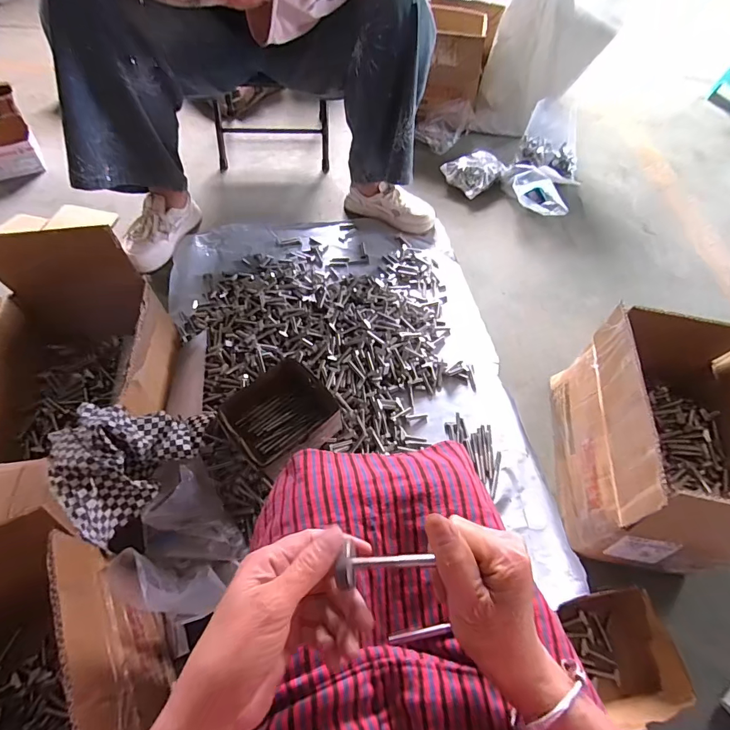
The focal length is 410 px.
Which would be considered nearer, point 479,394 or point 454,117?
point 479,394

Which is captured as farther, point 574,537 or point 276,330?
point 276,330

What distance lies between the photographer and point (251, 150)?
1308 mm

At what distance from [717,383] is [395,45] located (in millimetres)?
836

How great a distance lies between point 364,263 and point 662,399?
2.312ft

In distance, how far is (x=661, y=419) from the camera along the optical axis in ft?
2.430

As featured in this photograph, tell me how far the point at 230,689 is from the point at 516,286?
1.020 metres

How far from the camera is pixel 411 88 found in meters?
0.782

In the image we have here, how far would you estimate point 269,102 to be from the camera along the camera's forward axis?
1507 millimetres

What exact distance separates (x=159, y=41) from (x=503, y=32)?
1.111 metres

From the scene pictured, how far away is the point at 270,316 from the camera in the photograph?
84.8 centimetres

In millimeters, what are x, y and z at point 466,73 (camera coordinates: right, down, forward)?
(319, -913, 1291)

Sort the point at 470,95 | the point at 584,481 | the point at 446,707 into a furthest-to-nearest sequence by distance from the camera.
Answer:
the point at 470,95 > the point at 584,481 > the point at 446,707

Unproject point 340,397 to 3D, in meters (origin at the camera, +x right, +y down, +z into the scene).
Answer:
(-0.045, 0.059, 0.763)

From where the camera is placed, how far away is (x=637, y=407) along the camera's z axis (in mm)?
576

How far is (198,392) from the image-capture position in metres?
0.757

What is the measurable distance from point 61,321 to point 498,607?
89.5 centimetres

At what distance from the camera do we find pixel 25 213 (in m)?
1.098

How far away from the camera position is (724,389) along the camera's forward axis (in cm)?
72.5

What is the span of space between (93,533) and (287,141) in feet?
4.154

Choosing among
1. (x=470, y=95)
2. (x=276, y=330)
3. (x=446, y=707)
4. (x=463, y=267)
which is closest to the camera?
(x=446, y=707)

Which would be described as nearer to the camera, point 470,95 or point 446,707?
point 446,707

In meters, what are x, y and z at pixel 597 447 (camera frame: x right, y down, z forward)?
(0.375, 0.133, 0.664)
